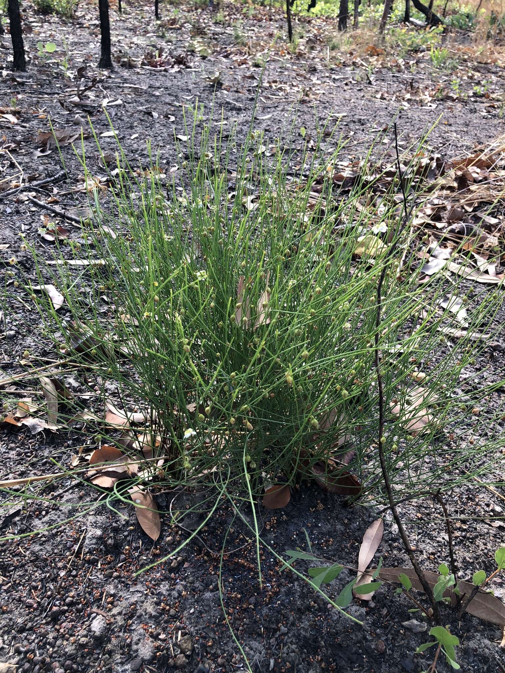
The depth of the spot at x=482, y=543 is seventy-one centimetres.
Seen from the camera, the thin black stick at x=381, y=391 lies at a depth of fifty-eight centimetres.
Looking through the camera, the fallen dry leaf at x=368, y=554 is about sixty-eight centimetres away.
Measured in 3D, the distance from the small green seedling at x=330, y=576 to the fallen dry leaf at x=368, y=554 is eleven centimetres.
